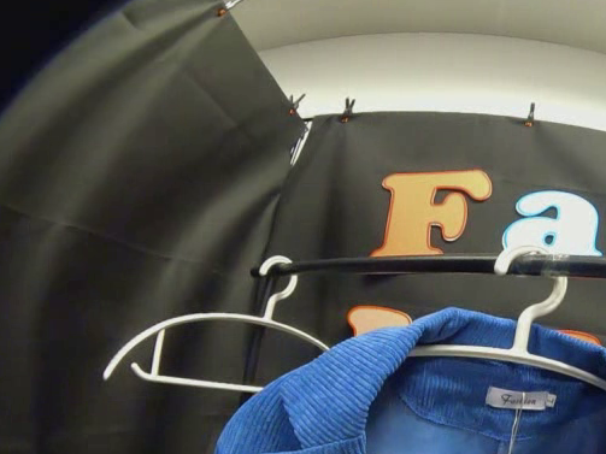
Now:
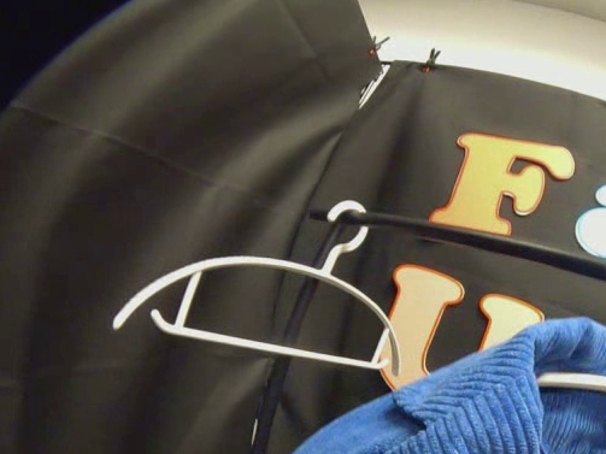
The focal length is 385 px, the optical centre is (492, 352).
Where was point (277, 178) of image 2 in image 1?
[229, 246]
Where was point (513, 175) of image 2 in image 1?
[437, 205]
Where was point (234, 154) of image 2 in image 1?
[185, 230]
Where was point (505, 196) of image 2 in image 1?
[433, 227]
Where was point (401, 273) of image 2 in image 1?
[354, 315]
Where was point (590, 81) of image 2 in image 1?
[496, 100]
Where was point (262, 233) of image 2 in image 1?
[224, 300]
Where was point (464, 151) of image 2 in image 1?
[389, 192]
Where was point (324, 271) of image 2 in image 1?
[265, 317]
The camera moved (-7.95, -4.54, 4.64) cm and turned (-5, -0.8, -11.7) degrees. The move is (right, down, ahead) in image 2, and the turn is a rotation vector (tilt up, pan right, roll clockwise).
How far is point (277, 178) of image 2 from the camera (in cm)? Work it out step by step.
Match in image 1: (229, 246)
Lens distortion: too large to triangulate
Depth by eye: about 70.1 cm
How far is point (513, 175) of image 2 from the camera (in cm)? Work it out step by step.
Match in image 1: (437, 205)
Lens distortion: too large to triangulate
Depth by eye: about 82.3 cm
